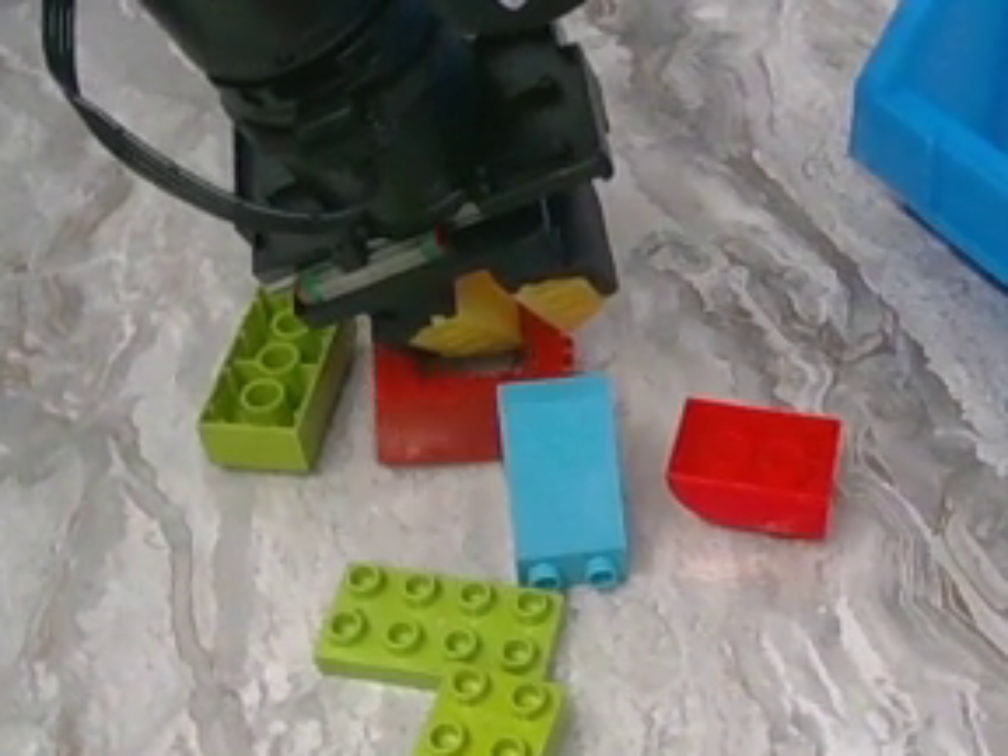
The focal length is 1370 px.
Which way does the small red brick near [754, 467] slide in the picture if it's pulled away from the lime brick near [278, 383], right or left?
right
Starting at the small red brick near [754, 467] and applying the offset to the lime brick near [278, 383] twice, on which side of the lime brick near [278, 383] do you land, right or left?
left
